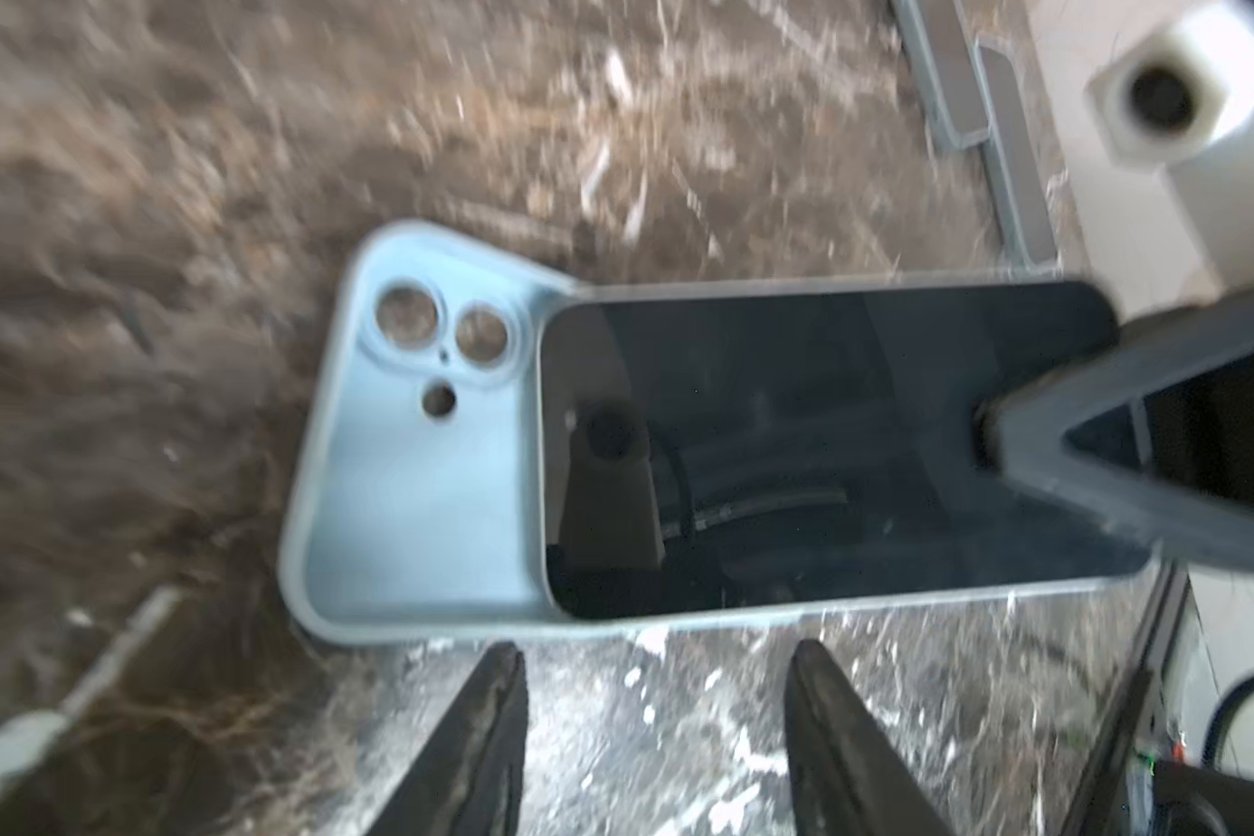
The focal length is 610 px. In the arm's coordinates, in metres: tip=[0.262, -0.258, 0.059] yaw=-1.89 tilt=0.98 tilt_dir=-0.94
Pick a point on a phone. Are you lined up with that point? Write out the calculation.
Phone: pixel (765, 462)
Spot straight below the gripper: (501, 642)
Error right in the image: about 0.045 m
Error up in the image: about 0.035 m
Image right, in the arm's axes = (cos(yaw), sin(yaw)) = (cos(-1.89), sin(-1.89)) = (-0.314, -0.949)
Image up, in the arm's axes = (-sin(yaw), cos(yaw)) = (0.949, -0.314)
Move = error right * image right + error up * image up = 0.045 * (-0.314, -0.949) + 0.035 * (0.949, -0.314) = (0.019, -0.054) m
New position = tip + move = (0.262, -0.258) + (0.019, -0.054) = (0.281, -0.312) m
Distance to move = sqrt(0.019^2 + (-0.054)^2) = 0.057 m
Lined up (within 0.02 m)? 0.057 >= 0.02, so no
